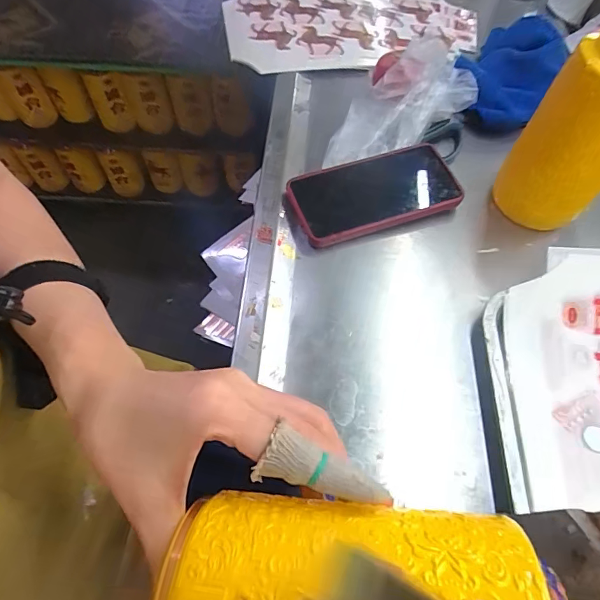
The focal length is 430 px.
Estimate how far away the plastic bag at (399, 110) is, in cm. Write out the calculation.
Edges: (322, 168), (454, 54)
Real size across the line of sight ≈ 18.8 cm
Size in the image = sqrt((454 - 322)^2 + (168 - 54)^2) = 174 px
Depth = focal length * real size / size in the image = 430 * 18.8 / 174 = 46.5 cm
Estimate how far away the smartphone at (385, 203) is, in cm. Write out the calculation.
Edges: (293, 217), (451, 171)
Real size across the line of sight ≈ 16.6 cm
Size in the image = sqrt((451 - 293)^2 + (217 - 171)^2) = 165 px
Depth = focal length * real size / size in the image = 430 * 16.6 / 165 = 43.3 cm
